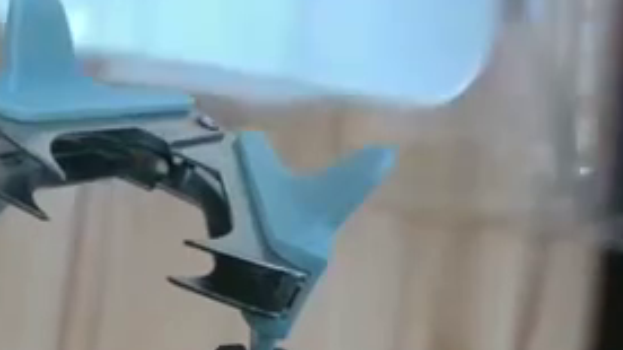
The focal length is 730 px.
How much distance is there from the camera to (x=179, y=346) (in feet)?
0.782

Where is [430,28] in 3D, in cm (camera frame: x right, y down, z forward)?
(3.5, -4.4, 23.8)

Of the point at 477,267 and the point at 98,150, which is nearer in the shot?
the point at 98,150

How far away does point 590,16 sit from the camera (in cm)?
35.8

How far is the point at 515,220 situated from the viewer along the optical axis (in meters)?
0.327

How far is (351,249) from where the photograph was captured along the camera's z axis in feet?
0.917

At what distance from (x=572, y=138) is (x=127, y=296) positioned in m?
0.216

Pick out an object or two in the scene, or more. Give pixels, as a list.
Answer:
- stapler remover [136, 181]

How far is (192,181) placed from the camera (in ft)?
0.349

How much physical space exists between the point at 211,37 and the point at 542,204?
0.170 m

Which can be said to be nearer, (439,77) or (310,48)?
(439,77)

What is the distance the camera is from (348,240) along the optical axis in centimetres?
27.9

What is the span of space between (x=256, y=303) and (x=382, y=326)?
18.9 cm

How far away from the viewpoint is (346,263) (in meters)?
0.278

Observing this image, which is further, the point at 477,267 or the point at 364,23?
the point at 477,267

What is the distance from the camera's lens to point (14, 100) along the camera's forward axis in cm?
10.0

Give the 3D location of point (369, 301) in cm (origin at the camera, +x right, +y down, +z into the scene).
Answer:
(2.1, 4.8, 28.2)

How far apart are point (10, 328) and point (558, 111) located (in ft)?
0.819
